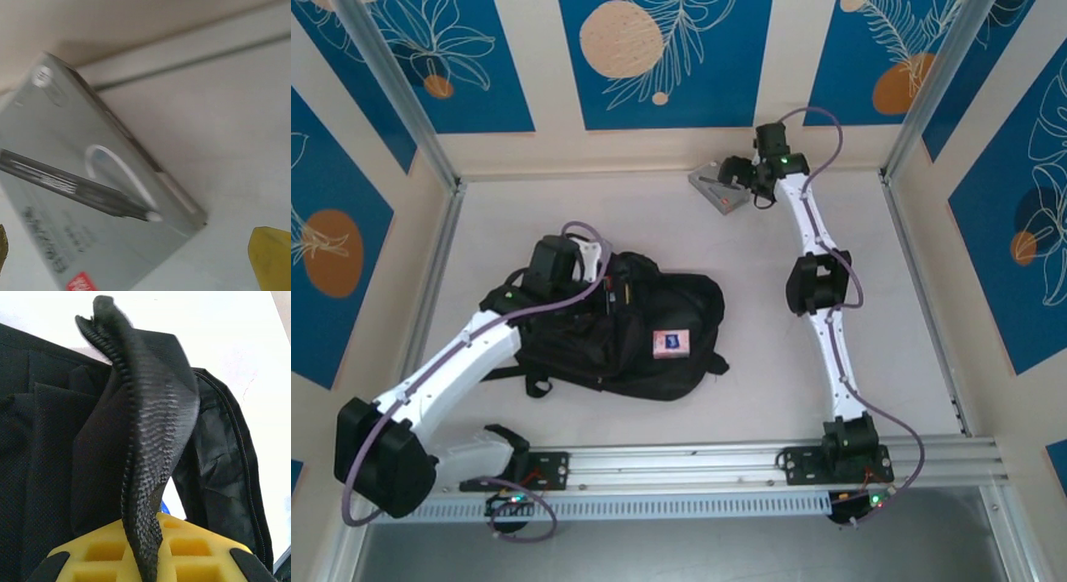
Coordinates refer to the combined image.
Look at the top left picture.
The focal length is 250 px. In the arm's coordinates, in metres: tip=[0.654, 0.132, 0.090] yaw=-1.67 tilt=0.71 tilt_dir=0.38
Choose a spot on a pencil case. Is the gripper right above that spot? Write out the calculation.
Pencil case: pixel (81, 193)
Spot straight below the gripper: (150, 225)
Error right in the picture ≈ -0.040 m
Error up in the picture ≈ 0.015 m
Picture right, in the arm's axes = (cos(yaw), sin(yaw)) = (cos(-1.67), sin(-1.67)) = (-0.099, -0.995)
Picture up, in the arm's axes = (-sin(yaw), cos(yaw)) = (0.995, -0.099)
Move = error right × picture right + error up × picture up = -0.040 × (-0.099, -0.995) + 0.015 × (0.995, -0.099) = (0.019, 0.038) m
Goal = tip + move = (0.654, 0.132) + (0.019, 0.038) = (0.673, 0.170) m
Length of the move = √(0.019² + 0.038²) = 0.042 m
Lined up (within 0.02 m)? 0.042 ≥ 0.02, so no
